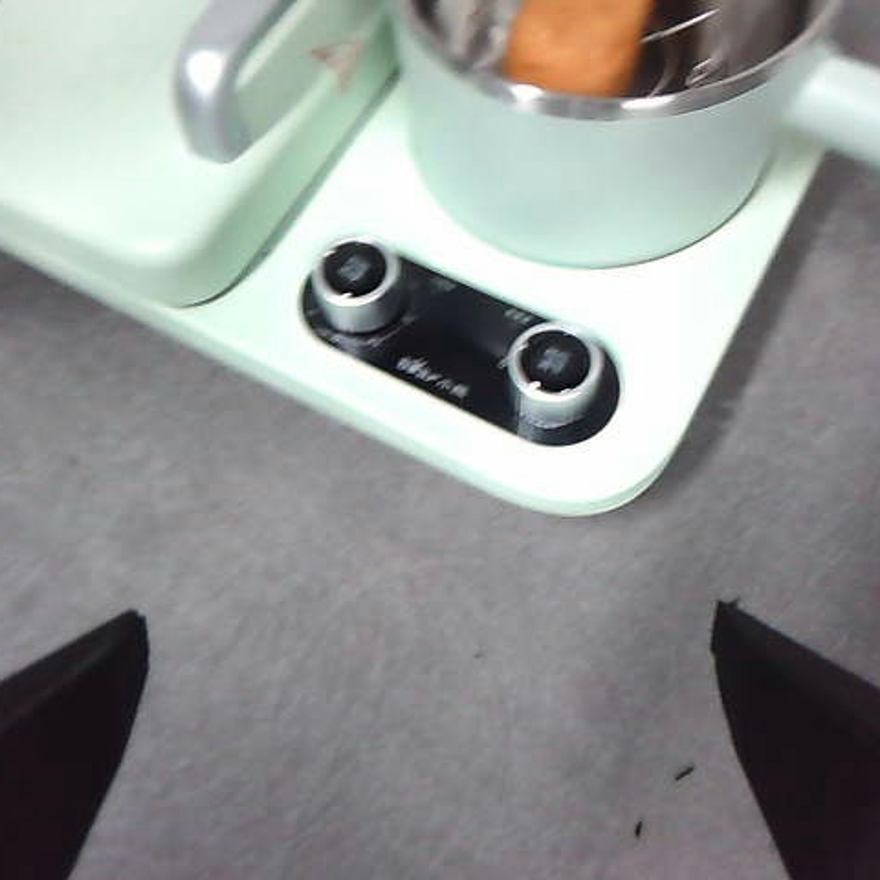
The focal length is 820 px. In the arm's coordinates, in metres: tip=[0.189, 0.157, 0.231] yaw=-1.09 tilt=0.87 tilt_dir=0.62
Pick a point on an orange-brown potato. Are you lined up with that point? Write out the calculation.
Orange-brown potato: at (578, 43)
Where the gripper would land if lowered straight down: (510, 781)
Offset right in the picture ≈ 0.038 m
Offset up in the picture ≈ 0.224 m
Picture right, in the arm's axes = (cos(yaw), sin(yaw)) = (cos(-1.09), sin(-1.09)) = (0.462, -0.887)
Picture up, in the arm's axes = (-sin(yaw), cos(yaw)) = (0.887, 0.462)
Move = offset right × picture right + offset up × picture up = 0.038 × (0.462, -0.887) + 0.224 × (0.887, 0.462) = (0.216, 0.070) m
Goal = tip + move = (0.189, 0.157) + (0.216, 0.070) = (0.405, 0.227) m
Distance to move = √(0.216² + 0.070²) = 0.227 m
Lined up (within 0.02 m)? 0.227 ≥ 0.02, so no
